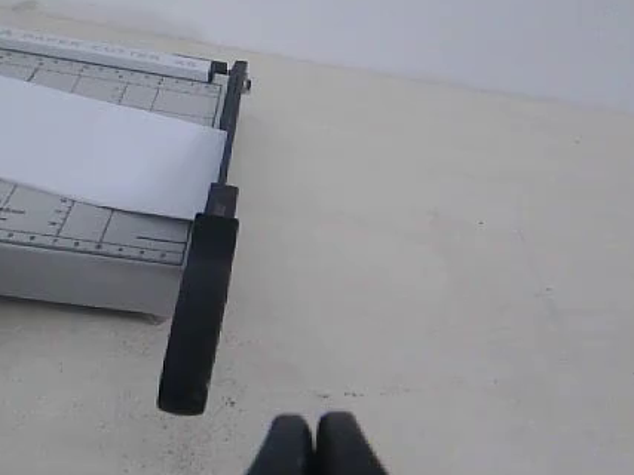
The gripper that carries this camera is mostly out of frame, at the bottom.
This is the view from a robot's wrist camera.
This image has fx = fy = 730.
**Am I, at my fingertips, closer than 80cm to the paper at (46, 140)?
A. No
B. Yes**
B

